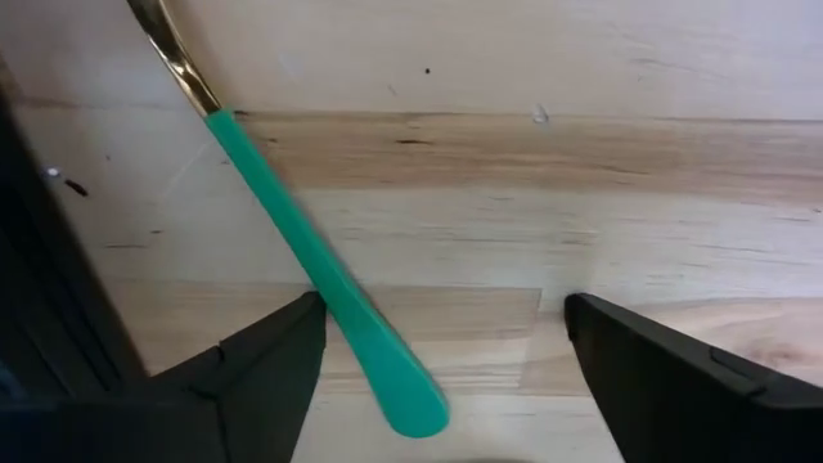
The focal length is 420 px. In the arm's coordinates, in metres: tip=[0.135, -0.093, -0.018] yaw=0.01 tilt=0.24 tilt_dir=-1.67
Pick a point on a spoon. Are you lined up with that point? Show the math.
Spoon: at (327, 278)
Spot straight below the gripper: (453, 308)
Gap right in the picture ≈ -0.031 m
Gap up in the picture ≈ 0.014 m
Picture right, in the arm's axes = (cos(yaw), sin(yaw)) = (cos(0.01), sin(0.01)) = (1.000, 0.010)
Picture up, in the arm's axes = (-sin(yaw), cos(yaw)) = (-0.010, 1.000)
Move = gap right × picture right + gap up × picture up = -0.031 × (1.000, 0.010) + 0.014 × (-0.010, 1.000) = (-0.031, 0.014) m
Target = tip + move = (0.135, -0.093) + (-0.031, 0.014) = (0.104, -0.079) m
Distance to move = √((-0.031)² + 0.014²) = 0.034 m
Lined up (within 0.02 m)? 0.034 ≥ 0.02, so no
